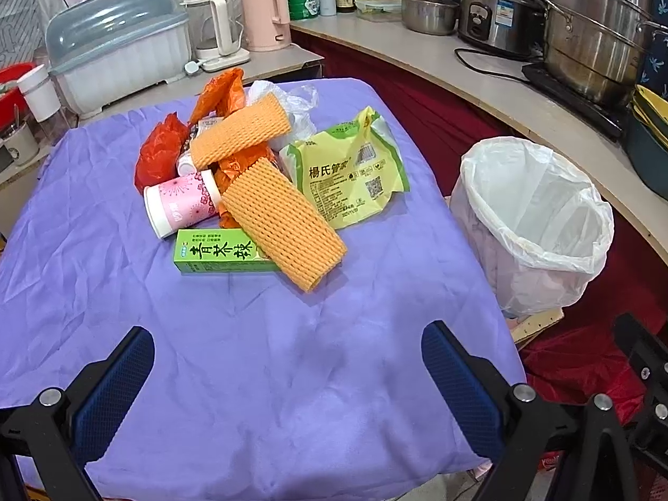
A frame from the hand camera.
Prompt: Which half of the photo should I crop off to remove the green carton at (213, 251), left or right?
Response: Left.

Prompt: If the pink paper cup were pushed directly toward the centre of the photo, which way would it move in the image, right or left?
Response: Right.

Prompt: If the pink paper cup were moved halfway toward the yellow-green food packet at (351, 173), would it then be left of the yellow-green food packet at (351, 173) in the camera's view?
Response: Yes.

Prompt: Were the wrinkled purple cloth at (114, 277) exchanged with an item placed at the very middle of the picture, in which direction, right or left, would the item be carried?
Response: Left.

